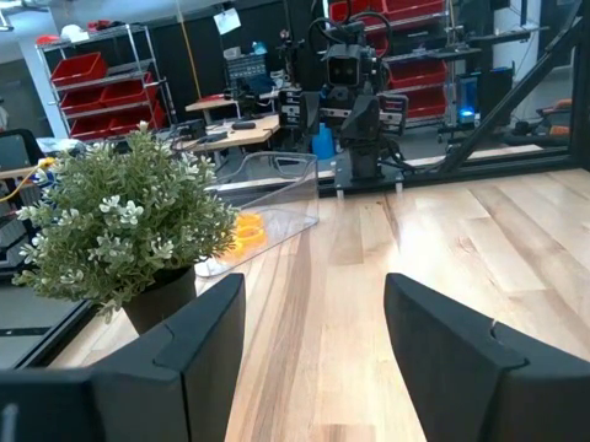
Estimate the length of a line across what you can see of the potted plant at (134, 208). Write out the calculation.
Real span ~ 15.6 cm
Endpoints: (86, 299), (168, 147)
Span in the image = sqrt((168 - 86)**2 + (299 - 147)**2) = 173 px
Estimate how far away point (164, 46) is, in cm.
431.6
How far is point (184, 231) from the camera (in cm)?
34.7
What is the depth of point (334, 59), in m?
0.560
